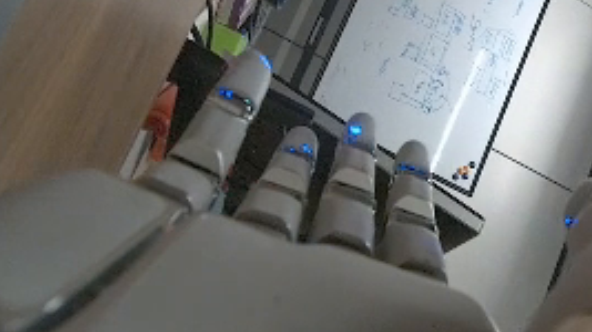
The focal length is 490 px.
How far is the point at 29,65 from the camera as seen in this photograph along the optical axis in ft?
0.964

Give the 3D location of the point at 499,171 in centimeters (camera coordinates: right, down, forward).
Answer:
(96.9, 3.1, 219.1)

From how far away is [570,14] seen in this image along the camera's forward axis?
2.136 m

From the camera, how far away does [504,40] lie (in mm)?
1915

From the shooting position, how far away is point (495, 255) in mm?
2213

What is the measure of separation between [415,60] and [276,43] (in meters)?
0.570

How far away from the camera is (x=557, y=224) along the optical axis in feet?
7.192

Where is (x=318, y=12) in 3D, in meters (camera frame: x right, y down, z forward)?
(0.103, -0.586, 2.037)

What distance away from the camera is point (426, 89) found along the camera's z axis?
6.323ft

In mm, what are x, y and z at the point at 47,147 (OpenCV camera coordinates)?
(-142, -13, 358)

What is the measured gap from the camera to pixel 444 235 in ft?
2.329

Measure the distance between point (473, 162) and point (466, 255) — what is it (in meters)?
0.492

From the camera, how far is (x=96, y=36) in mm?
343

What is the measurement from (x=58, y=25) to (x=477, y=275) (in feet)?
7.293

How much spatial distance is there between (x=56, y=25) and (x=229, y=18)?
0.524m

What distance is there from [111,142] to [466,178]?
1.723 meters

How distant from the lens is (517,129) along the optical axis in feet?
7.098
